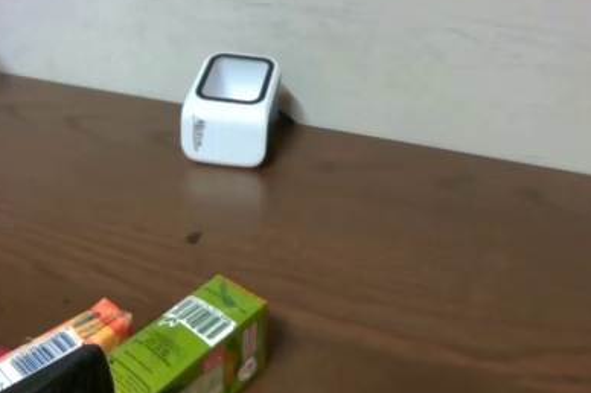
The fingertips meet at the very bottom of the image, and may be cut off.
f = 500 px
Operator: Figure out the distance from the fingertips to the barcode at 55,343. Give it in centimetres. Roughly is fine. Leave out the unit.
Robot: 19
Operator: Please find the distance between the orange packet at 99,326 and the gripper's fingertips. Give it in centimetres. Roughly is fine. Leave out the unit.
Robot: 19
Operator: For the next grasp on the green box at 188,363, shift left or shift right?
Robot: left
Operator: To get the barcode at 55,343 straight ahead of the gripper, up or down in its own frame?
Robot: down
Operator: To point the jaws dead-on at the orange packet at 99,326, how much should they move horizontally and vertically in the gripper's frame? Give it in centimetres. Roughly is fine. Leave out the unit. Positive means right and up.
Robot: -12, -8
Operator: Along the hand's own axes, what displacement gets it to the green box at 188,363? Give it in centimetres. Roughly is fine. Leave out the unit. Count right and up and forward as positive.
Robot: -8, -9, 10
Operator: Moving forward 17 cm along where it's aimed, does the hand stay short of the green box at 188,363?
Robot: No
